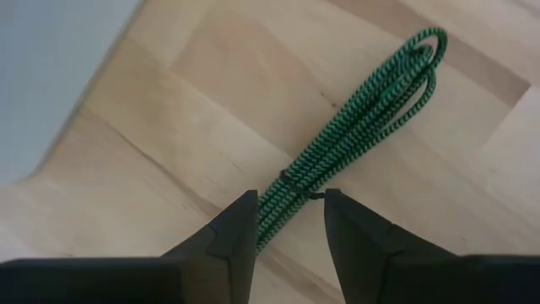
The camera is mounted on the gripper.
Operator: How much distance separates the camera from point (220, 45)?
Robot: Roughly 5.7 inches.
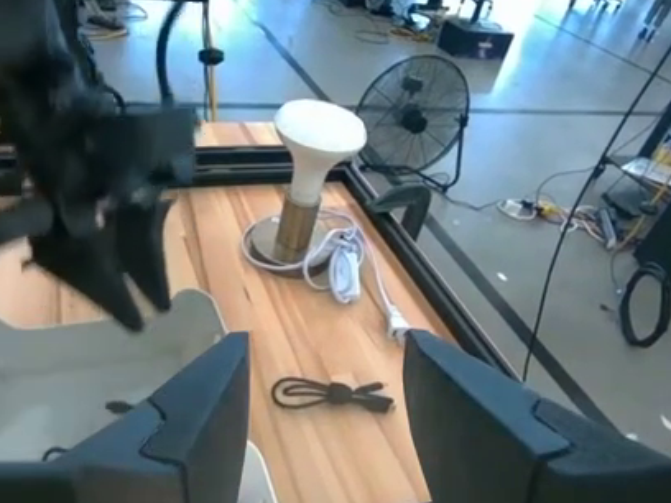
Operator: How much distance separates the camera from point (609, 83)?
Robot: Roughly 182.0 inches.
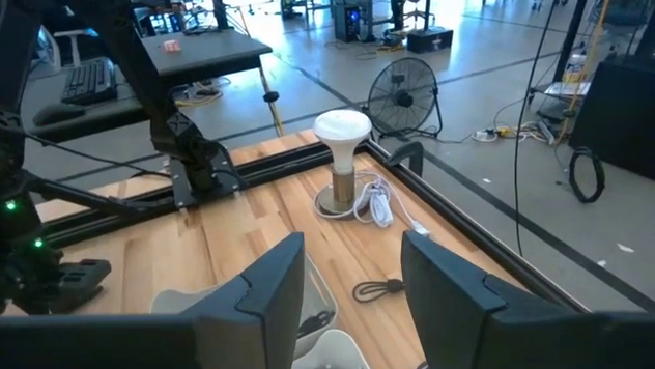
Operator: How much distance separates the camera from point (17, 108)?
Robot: Roughly 14.6 inches.
